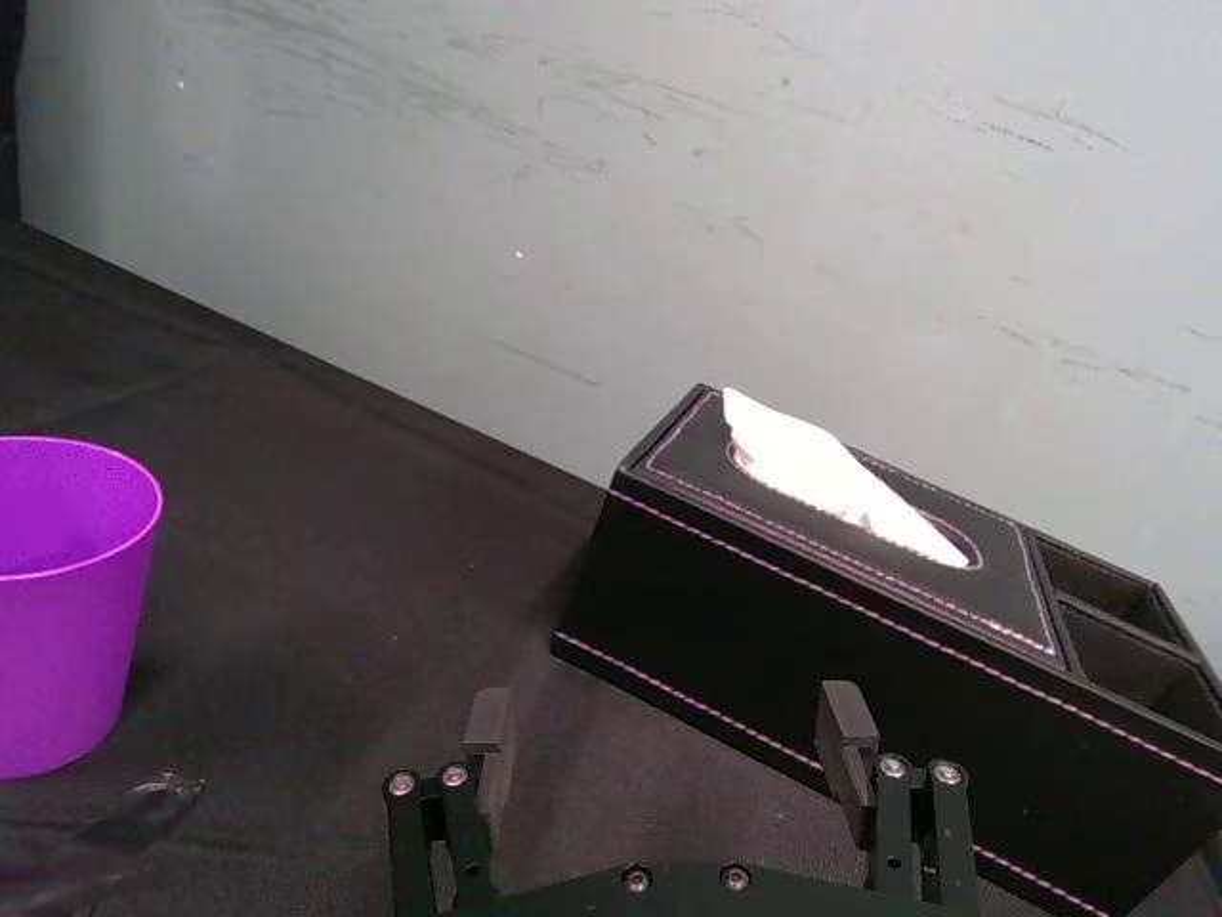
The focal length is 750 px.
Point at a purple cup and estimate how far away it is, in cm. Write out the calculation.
Pixel: (79, 505)
Opposite edges: (81, 442), (81, 753)
Span in the image = 753 - 442 = 311 px
Real span: about 9.1 cm
Depth = focal length * real span / span in the image = 750 * 9.1 / 311 = 21.9 cm
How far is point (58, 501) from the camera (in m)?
0.224
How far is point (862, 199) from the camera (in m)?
0.580
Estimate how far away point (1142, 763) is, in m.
0.252
